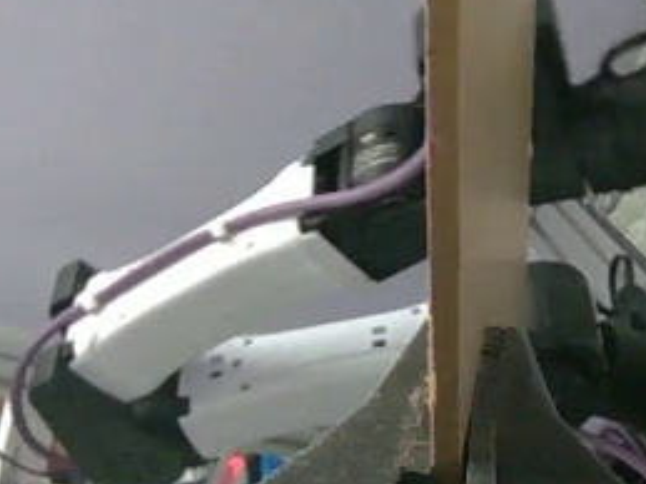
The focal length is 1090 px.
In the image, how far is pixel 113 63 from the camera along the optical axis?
0.886 m

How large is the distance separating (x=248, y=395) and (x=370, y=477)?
58.9 centimetres

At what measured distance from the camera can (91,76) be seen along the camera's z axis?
0.888 m

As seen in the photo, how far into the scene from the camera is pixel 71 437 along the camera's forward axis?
0.662 meters

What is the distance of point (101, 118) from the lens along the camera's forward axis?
35.51 inches

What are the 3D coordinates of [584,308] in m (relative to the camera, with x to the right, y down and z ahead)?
(0.166, 0.042, 0.667)

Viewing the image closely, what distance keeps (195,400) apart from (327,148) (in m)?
0.186

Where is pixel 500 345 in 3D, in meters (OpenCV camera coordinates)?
(0.021, 0.012, 0.127)

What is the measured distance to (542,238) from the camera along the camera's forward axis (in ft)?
3.124

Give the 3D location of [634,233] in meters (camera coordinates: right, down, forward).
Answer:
(0.245, -0.006, 0.821)

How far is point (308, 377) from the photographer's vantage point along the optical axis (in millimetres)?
674

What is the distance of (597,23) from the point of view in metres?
0.907

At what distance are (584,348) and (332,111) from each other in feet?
1.160

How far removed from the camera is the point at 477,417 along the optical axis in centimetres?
10.3

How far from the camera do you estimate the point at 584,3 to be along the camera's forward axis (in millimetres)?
900
